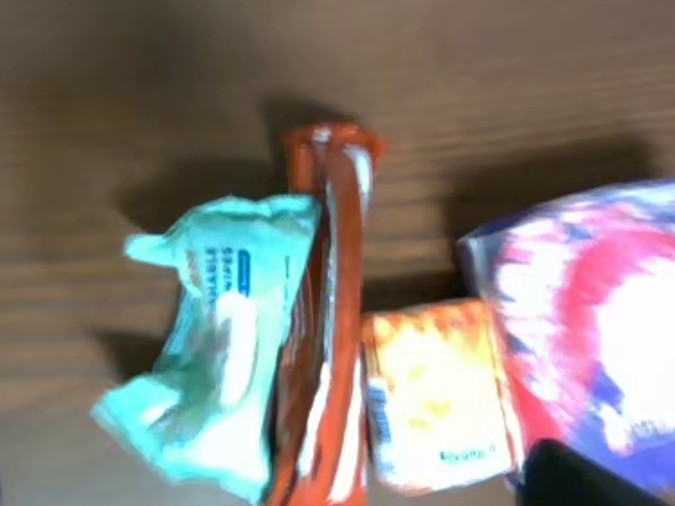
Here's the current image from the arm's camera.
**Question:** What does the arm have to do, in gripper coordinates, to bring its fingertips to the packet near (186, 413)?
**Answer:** Left by 24 mm, down by 72 mm and forward by 99 mm

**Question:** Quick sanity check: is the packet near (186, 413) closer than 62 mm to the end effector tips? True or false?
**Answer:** False

